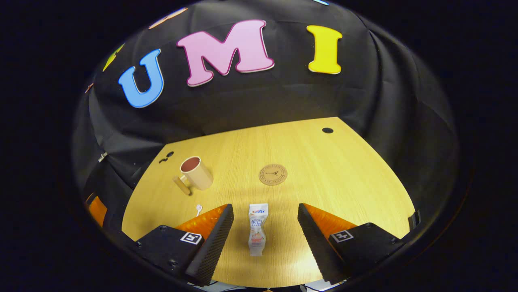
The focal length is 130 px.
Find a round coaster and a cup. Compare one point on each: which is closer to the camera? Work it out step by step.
Round coaster: at (272, 173), depth ≈ 41.9 cm
Cup: at (196, 174), depth ≈ 36.5 cm
Compare the depths: 36.5 < 41.9
Answer: cup
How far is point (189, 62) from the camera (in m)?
0.343
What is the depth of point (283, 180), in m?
0.390
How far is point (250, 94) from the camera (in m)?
0.517
